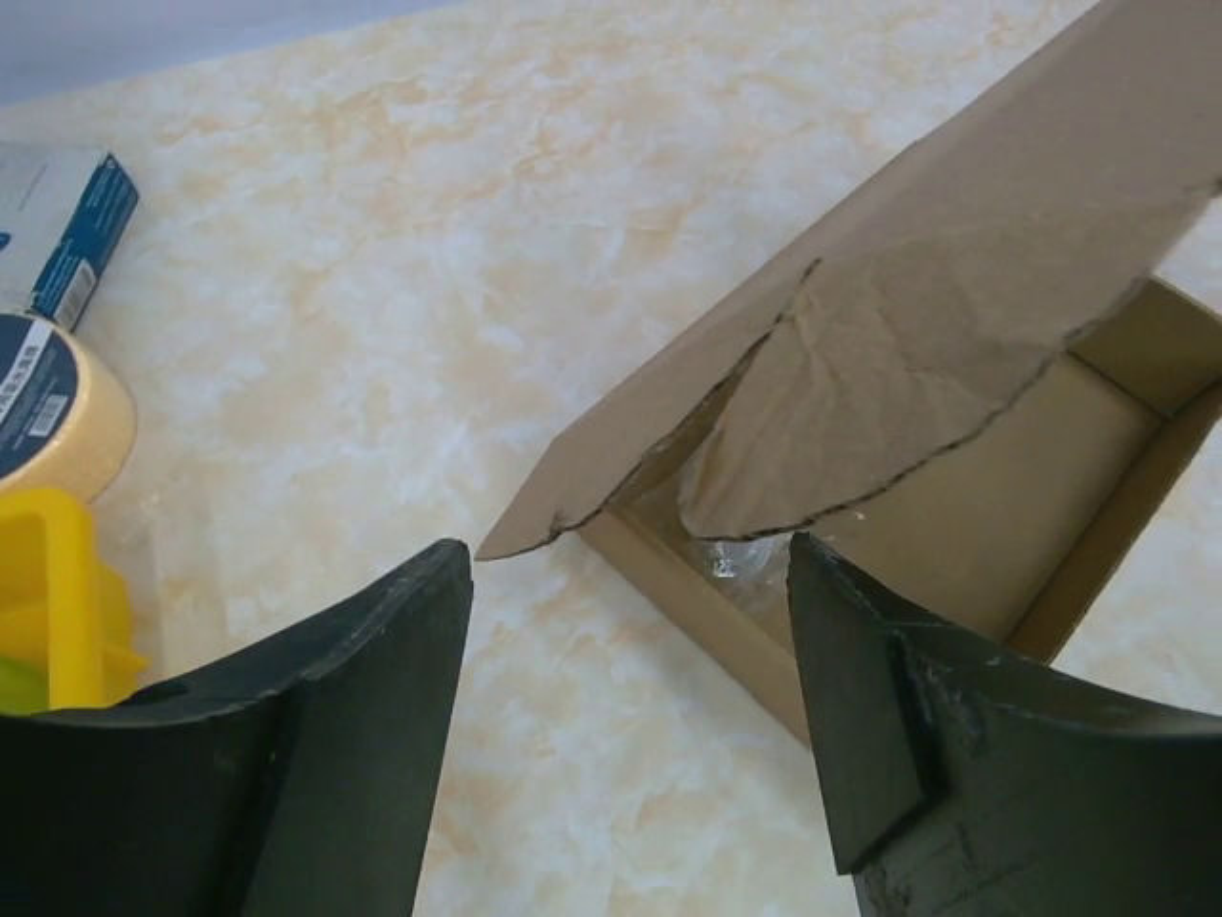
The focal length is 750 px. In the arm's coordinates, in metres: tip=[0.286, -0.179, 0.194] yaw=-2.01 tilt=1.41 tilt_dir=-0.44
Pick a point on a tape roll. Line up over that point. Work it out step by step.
Tape roll: pixel (65, 409)
Going straight down, the gripper lands at: (614, 729)
Gap right in the image ≈ -0.238 m
Gap up in the image ≈ 0.118 m
Image right, in the arm's axes = (cos(yaw), sin(yaw)) = (cos(-2.01), sin(-2.01)) = (-0.425, -0.905)
Image up, in the arm's axes = (-sin(yaw), cos(yaw)) = (0.905, -0.425)
Move = gap right · image right + gap up · image up = -0.238 · (-0.425, -0.905) + 0.118 · (0.905, -0.425) = (0.208, 0.165) m
New position = tip + move = (0.286, -0.179) + (0.208, 0.165) = (0.494, -0.014) m
Length of the move = √(0.208² + 0.165²) = 0.265 m
Already lined up (within 0.02 m)? 0.265 ≥ 0.02, so no
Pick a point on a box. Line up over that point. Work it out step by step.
Box: pixel (69, 199)
Going straight down, the gripper lands at: (614, 729)
Gap right in the image ≈ -0.283 m
Gap up in the image ≈ 0.245 m
Image right, in the arm's axes = (cos(yaw), sin(yaw)) = (cos(-2.01), sin(-2.01)) = (-0.425, -0.905)
Image up, in the arm's axes = (-sin(yaw), cos(yaw)) = (0.905, -0.425)
Move = gap right · image right + gap up · image up = -0.283 · (-0.425, -0.905) + 0.245 · (0.905, -0.425) = (0.342, 0.152) m
New position = tip + move = (0.286, -0.179) + (0.342, 0.152) = (0.628, -0.027) m
Length of the move = √(0.342² + 0.152²) = 0.374 m
Already lined up (within 0.02 m)? 0.374 ≥ 0.02, so no
